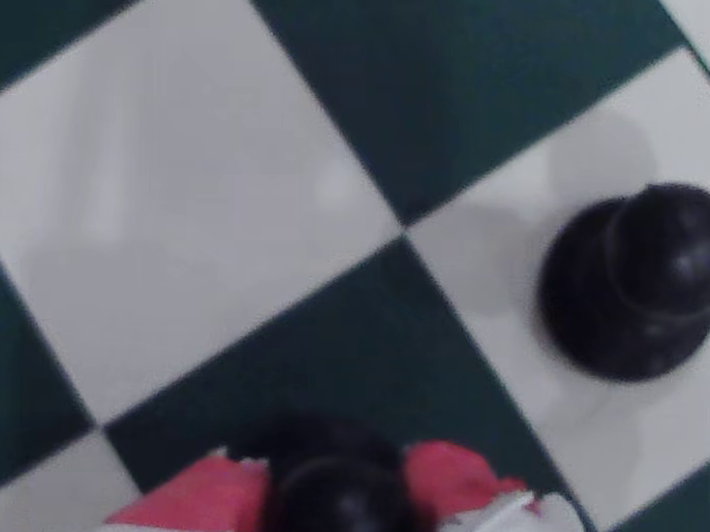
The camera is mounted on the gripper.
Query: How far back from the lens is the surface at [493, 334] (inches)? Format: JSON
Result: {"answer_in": 5.1}
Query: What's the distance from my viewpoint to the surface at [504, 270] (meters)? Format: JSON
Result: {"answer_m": 0.130}
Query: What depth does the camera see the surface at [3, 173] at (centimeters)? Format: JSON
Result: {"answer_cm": 13.5}
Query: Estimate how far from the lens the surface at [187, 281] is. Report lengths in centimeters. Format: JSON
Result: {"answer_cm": 13.2}
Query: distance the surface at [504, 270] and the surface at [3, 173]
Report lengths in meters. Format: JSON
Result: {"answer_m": 0.055}
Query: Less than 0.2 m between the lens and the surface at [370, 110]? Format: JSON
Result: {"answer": true}
